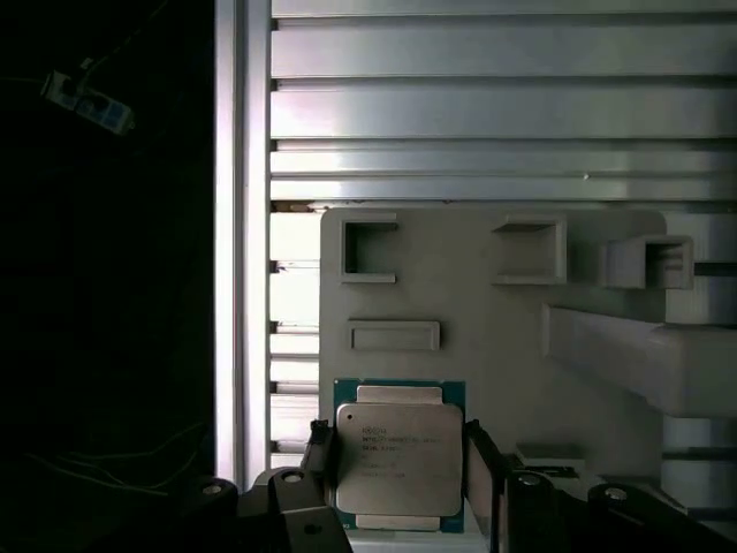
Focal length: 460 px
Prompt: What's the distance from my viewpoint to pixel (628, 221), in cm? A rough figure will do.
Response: The depth is 28 centimetres.

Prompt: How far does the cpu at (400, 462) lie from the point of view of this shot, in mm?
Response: That's 152 millimetres.

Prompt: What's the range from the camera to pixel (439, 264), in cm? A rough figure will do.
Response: Close to 29 centimetres.

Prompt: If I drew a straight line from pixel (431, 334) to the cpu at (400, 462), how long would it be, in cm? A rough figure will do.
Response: Roughly 13 centimetres in a straight line.

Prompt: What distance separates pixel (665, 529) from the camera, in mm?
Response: 91 millimetres, roughly.

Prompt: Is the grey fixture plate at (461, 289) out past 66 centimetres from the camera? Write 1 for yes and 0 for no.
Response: 0

